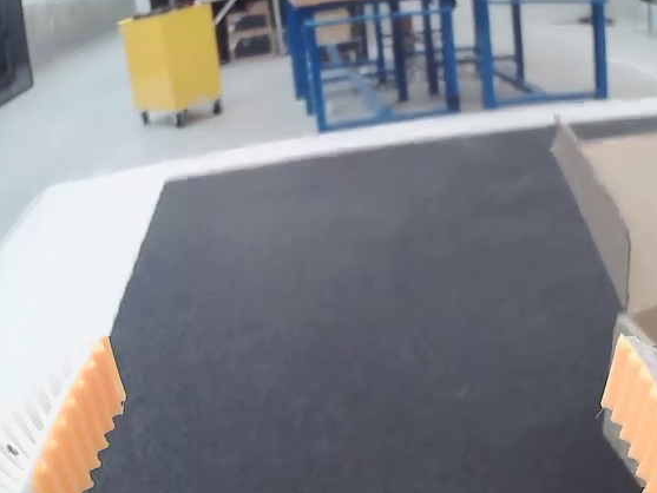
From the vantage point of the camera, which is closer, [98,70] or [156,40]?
[156,40]

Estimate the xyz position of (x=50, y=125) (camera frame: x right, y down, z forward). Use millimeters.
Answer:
(-2585, -1102, 5364)

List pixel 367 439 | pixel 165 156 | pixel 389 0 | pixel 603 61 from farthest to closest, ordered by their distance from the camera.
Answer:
pixel 165 156, pixel 603 61, pixel 389 0, pixel 367 439

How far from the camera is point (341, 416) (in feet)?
1.424

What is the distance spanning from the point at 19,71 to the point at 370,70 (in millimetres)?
4024

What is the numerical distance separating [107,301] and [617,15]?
823.6cm

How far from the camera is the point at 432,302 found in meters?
0.557

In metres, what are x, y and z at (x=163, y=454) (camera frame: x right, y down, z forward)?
(-0.115, 0.143, 0.413)

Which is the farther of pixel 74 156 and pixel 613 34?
pixel 613 34

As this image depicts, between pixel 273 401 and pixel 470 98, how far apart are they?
387.4cm

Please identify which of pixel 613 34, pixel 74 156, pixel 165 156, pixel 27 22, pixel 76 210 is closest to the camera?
pixel 76 210

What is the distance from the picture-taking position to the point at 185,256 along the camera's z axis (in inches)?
27.74

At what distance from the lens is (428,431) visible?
16.10 inches

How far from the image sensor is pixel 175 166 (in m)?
1.049

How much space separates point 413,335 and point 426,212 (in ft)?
0.823

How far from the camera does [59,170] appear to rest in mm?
3980

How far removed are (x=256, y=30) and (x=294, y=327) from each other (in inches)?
258.38

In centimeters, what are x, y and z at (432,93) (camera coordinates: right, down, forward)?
(72.2, -107.6, 444.3)

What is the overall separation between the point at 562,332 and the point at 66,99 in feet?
22.381

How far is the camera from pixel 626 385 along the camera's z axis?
115 millimetres

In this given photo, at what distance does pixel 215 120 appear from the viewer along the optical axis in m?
4.451

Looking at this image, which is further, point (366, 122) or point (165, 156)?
point (165, 156)

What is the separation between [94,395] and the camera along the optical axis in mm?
116
